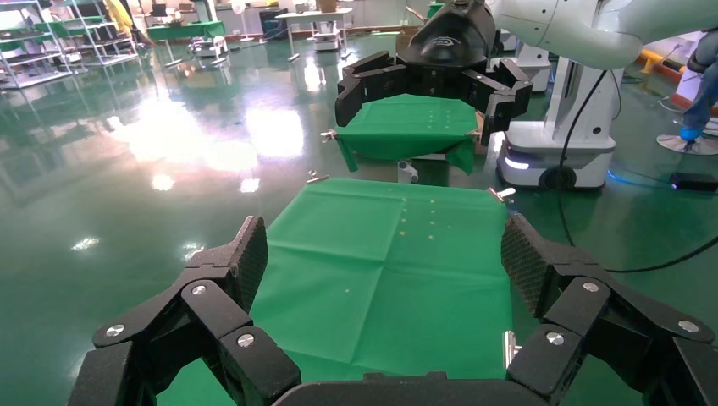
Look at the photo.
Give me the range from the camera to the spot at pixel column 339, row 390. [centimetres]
7.2
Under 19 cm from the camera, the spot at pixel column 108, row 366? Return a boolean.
true
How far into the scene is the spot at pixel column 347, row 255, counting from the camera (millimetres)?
753
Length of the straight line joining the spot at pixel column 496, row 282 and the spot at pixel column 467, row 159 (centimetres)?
74.2
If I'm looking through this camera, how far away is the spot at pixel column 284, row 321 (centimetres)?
61.0
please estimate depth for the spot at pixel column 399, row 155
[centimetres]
133.8
